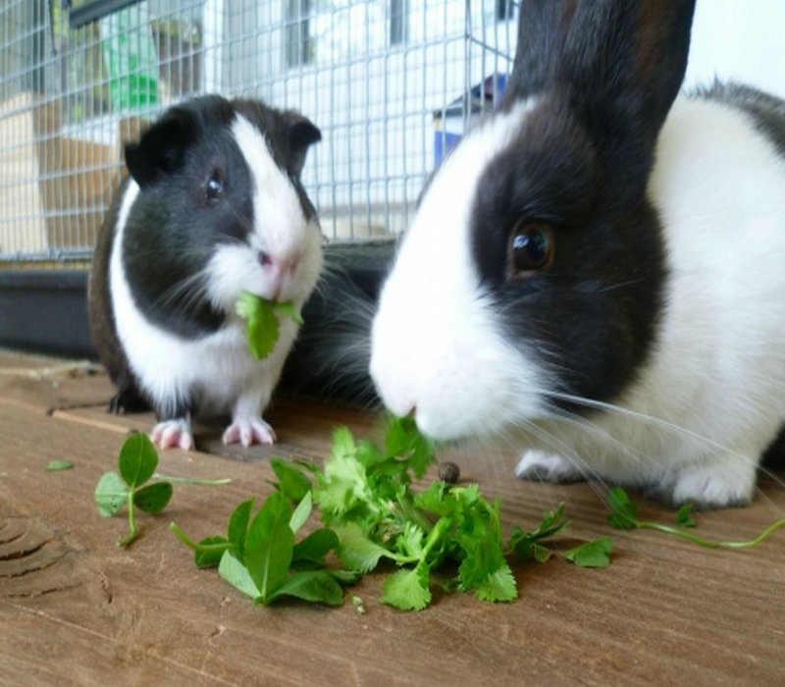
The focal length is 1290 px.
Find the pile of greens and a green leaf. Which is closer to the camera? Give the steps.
Pile of greens: pixel (375, 530), depth ≈ 38.9 cm
Green leaf: pixel (270, 545), depth ≈ 35.3 cm
Comparison: 35.3 < 38.9
Closer to the camera: green leaf
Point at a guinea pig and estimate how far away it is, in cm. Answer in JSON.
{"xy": [203, 263], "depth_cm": 53.2}
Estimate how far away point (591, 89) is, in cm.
40.0
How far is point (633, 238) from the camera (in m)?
0.394
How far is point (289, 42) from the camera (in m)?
0.725
